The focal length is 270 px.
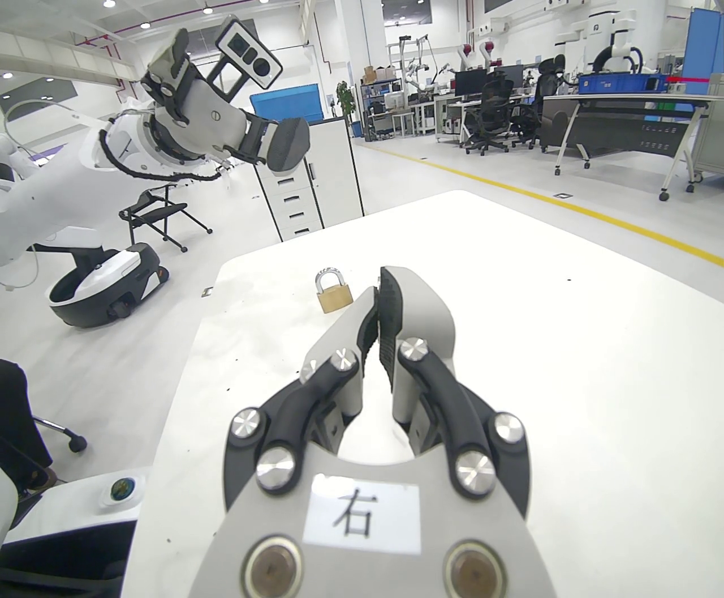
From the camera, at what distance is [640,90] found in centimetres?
206.2

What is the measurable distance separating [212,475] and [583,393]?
12.86 inches

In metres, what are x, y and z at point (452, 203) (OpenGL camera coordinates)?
(0.181, 0.191, -0.601)

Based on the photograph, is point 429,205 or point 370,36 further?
point 370,36

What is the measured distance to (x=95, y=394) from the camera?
48.33 inches

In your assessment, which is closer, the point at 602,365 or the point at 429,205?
the point at 602,365

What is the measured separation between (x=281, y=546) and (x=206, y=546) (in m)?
0.22

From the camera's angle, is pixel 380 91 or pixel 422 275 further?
pixel 380 91

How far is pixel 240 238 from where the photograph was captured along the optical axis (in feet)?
8.63

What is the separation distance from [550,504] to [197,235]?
364.9 cm

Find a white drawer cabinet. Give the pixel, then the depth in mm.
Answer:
(307, 186), 1823 mm

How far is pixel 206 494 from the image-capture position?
0.22 meters

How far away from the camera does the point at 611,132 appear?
2.48 m

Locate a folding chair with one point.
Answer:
(161, 218)

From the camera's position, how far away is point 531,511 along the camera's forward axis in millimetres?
164

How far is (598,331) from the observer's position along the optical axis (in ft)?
0.86

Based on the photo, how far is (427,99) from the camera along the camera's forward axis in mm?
5317

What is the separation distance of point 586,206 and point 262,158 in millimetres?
2688

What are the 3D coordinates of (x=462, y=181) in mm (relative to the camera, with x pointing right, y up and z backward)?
(1110, 1305, -3255)

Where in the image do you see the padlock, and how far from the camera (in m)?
(333, 294), 0.372 m
